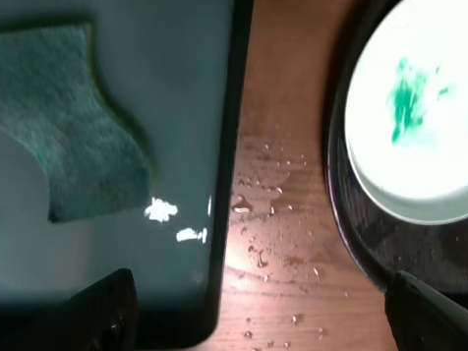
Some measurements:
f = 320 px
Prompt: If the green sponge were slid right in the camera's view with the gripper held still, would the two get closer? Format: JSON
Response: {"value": "yes"}

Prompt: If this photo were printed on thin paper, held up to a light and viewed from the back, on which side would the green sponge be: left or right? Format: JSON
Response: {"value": "right"}

